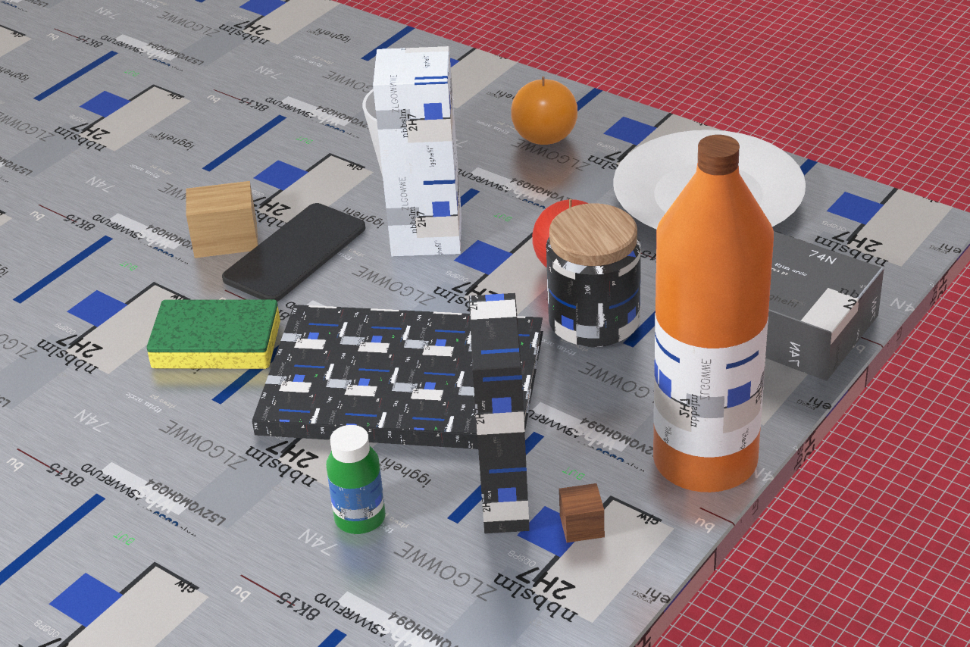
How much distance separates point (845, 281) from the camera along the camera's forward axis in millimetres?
1525

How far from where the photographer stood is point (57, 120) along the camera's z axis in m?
1.91

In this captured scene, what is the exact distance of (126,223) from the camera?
1.75 meters

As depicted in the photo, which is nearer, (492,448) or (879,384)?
(492,448)

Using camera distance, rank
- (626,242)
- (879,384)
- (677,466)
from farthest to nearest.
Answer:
(879,384), (626,242), (677,466)

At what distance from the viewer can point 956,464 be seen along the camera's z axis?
8.774ft

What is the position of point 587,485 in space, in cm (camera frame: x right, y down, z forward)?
(8.3, 13.0, 138.0)

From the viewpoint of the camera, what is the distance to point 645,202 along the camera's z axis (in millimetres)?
1713

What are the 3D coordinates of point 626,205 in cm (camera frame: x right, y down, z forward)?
(14.0, -11.7, 169.7)

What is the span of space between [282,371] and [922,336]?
1.67 m

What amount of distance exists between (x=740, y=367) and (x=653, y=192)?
0.44 meters

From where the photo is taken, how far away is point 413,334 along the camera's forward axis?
61.41 inches

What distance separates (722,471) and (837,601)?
115.5 centimetres

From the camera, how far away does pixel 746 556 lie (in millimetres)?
2547

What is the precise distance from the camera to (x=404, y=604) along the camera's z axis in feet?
4.37

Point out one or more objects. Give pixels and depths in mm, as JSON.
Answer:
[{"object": "bottle", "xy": [711, 326], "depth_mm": 1299}]

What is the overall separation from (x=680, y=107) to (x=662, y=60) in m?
0.19

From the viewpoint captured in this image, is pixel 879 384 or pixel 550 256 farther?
pixel 879 384
